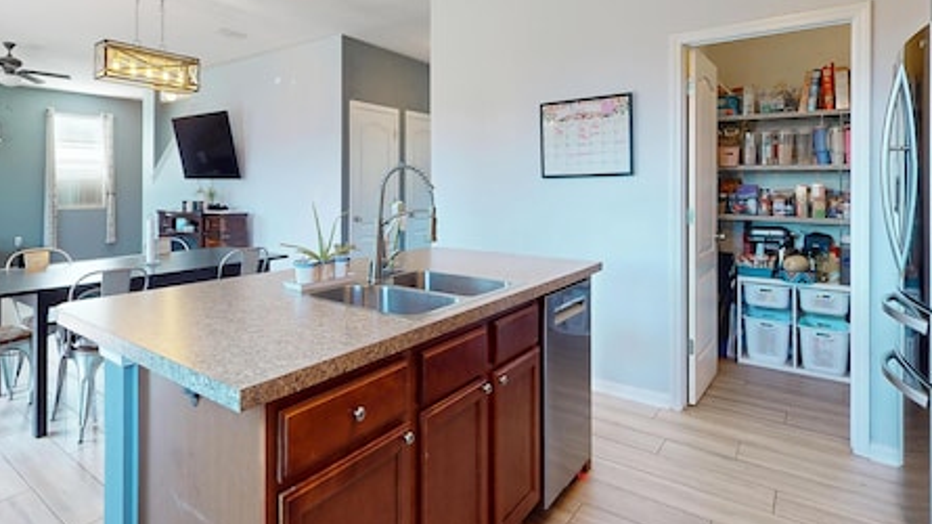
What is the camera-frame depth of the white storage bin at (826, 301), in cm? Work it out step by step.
Opposite edges: (798, 298), (849, 304)
Actual size parallel to the image plane ≈ 32.3 cm
Apparent size = sqrt((849 - 798)^2 + (304 - 298)^2) = 51 px
Focal length ≈ 550 px
Depth = focal length * actual size / apparent size = 550 * 32.3 / 51 = 348.3 cm
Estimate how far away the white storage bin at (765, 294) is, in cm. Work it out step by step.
Opposite edges: (741, 292), (791, 295)
Actual size parallel to the image plane ≈ 33.4 cm
Apparent size = sqrt((791 - 741)^2 + (295 - 292)^2) = 50 px
Depth = focal length * actual size / apparent size = 550 * 33.4 / 50 = 367.4 cm
